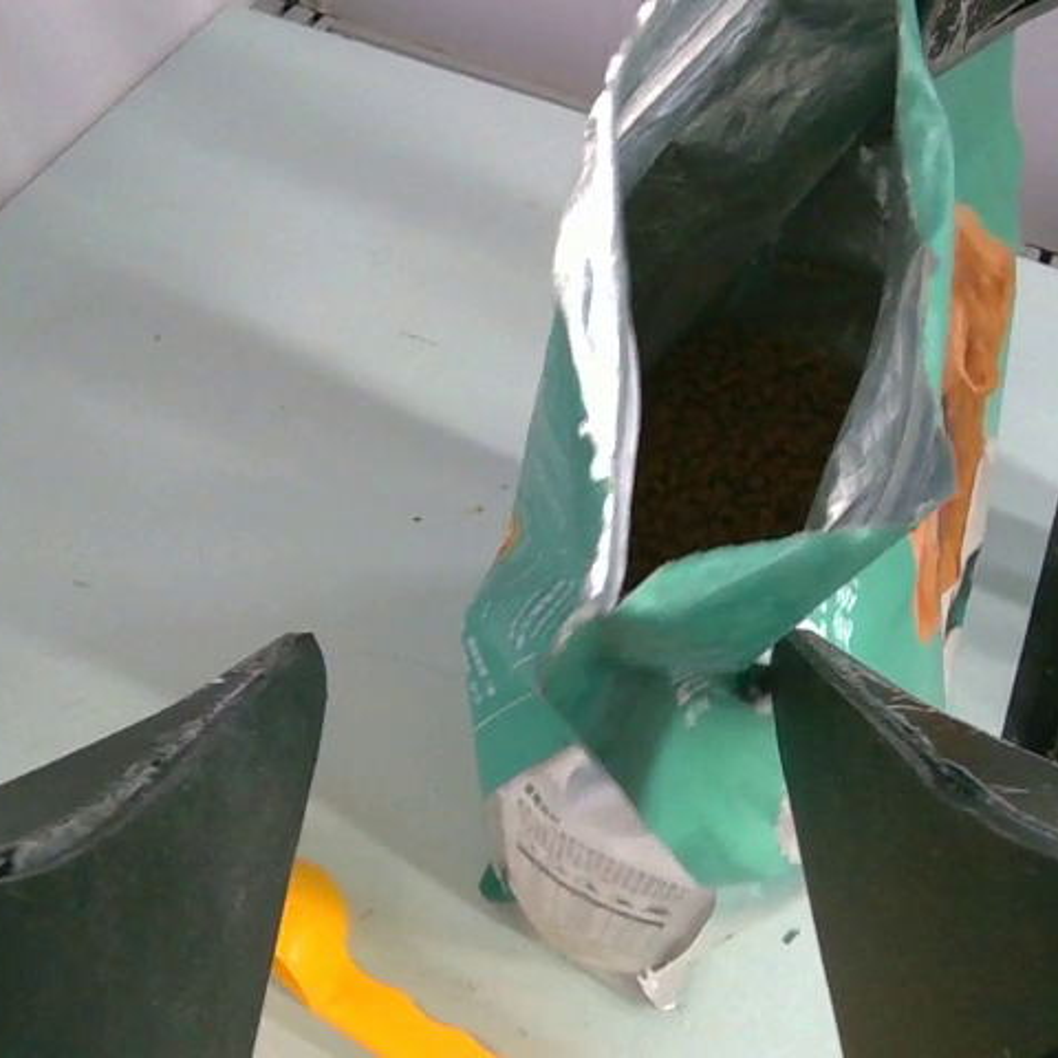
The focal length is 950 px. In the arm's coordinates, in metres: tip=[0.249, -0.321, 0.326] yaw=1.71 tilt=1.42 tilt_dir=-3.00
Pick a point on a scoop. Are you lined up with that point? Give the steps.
Scoop: pixel (351, 1001)
Going straight down, the gripper lands at: (549, 944)
Offset right in the picture: about -0.080 m
Offset up in the picture: about -0.026 m
Picture right, in the arm's axes = (cos(yaw), sin(yaw)) = (cos(1.71), sin(1.71)) = (-0.139, 0.990)
Picture up, in the arm's axes = (-sin(yaw), cos(yaw)) = (-0.990, -0.139)
Move = offset right * picture right + offset up * picture up = -0.080 * (-0.139, 0.990) + (-0.026) * (-0.990, -0.139) = (0.037, -0.076) m
Goal = tip + move = (0.249, -0.321) + (0.037, -0.076) = (0.286, -0.397) m
Distance to move = sqrt(0.037^2 + (-0.076)^2) = 0.085 m
Lined up (within 0.02 m)? 0.085 >= 0.02, so no
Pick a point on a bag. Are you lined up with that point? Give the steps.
Bag: pixel (649, 776)
Going straight down, the gripper lands at: (549, 944)
Offset right in the picture: about 0.017 m
Offset up in the picture: about -0.014 m (as if seen from straight overhead; perspective puts the point's pixel above the landing spot)
Picture right, in the arm's axes = (cos(yaw), sin(yaw)) = (cos(1.71), sin(1.71)) = (-0.139, 0.990)
Picture up, in the arm's axes = (-sin(yaw), cos(yaw)) = (-0.990, -0.139)
Move = offset right * picture right + offset up * picture up = 0.017 * (-0.139, 0.990) + (-0.014) * (-0.990, -0.139) = (0.011, 0.019) m
Goal = tip + move = (0.249, -0.321) + (0.011, 0.019) = (0.260, -0.302) m
Distance to move = sqrt(0.011^2 + 0.019^2) = 0.022 m
Lined up (within 0.02 m)? 0.022 >= 0.02, so no
